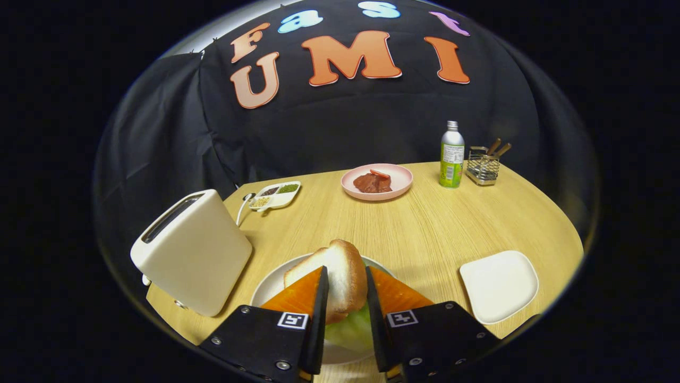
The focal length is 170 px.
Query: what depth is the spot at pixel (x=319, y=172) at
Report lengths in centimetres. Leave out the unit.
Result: 83.3
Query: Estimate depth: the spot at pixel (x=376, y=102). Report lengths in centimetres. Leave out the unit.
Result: 58.3
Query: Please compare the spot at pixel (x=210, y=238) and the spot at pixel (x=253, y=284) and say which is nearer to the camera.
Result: spot at pixel (x=210, y=238)
